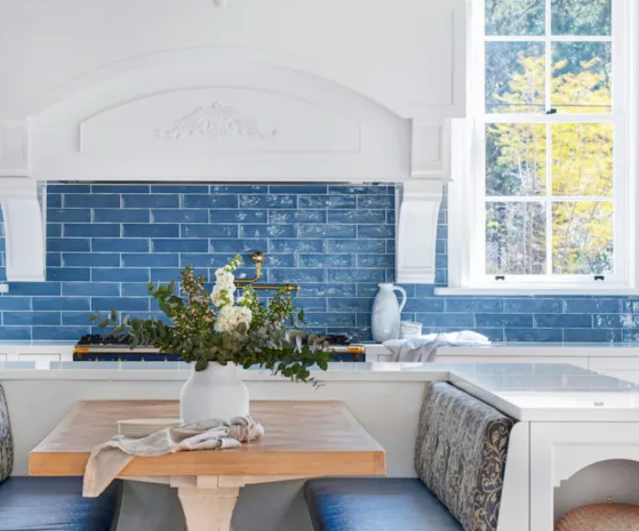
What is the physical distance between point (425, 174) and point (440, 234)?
0.63 metres

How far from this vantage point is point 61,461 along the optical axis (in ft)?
9.47

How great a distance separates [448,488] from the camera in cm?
352

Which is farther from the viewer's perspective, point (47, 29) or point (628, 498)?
point (47, 29)

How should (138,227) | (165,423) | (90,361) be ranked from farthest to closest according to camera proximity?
(138,227)
(90,361)
(165,423)

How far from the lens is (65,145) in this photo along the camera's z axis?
5.31 metres

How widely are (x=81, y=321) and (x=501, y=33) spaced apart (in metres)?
2.72

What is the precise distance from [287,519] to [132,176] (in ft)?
6.64

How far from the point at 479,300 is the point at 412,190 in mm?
780

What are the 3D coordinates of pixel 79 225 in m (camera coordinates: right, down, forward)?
(-1.26, -0.21, 5.81)

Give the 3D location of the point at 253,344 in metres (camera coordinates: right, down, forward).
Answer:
(-0.19, 0.22, 3.19)

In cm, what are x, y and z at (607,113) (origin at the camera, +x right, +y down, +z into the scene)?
(154, -82, 616)

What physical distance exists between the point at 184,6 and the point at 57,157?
94 centimetres

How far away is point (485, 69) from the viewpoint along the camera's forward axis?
613 cm

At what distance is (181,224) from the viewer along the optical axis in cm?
586

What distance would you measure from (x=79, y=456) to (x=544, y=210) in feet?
12.6

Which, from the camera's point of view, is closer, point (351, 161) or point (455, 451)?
point (455, 451)

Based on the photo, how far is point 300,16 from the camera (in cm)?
528

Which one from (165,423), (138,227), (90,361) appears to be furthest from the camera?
(138,227)

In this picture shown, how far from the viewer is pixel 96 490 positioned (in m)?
2.83

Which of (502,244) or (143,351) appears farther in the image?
(502,244)

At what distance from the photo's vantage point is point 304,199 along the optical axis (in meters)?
5.94

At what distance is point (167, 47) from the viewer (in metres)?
5.25
